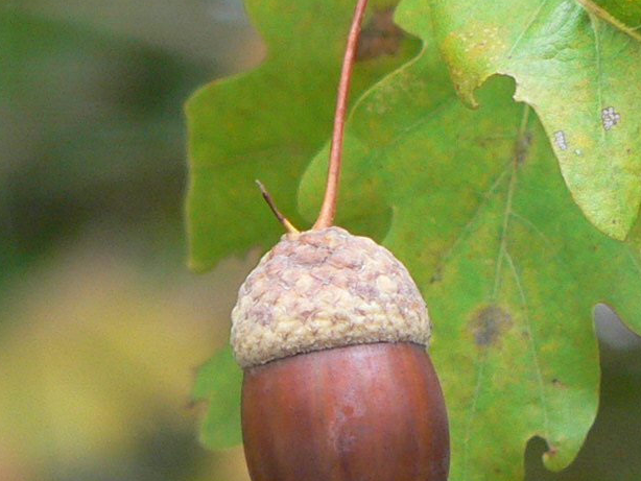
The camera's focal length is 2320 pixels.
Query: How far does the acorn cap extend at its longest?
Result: about 1.7cm
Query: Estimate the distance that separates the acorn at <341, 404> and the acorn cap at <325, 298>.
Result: about 1.0cm
